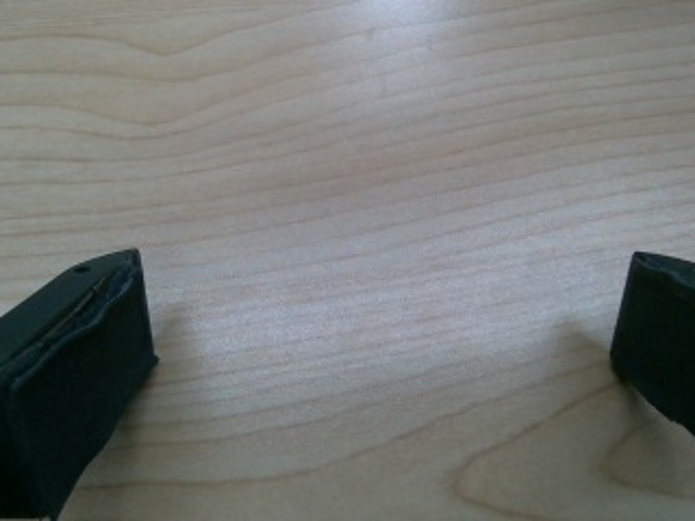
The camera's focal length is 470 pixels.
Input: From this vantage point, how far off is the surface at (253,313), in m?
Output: 0.103m.
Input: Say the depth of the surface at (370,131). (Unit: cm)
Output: 12.2cm.
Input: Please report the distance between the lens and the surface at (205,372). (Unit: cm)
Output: 9.7cm.
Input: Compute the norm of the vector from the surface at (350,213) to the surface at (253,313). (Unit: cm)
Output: 3.3cm.
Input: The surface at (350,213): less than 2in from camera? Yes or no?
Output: No.
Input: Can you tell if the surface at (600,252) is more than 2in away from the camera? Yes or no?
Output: Yes.
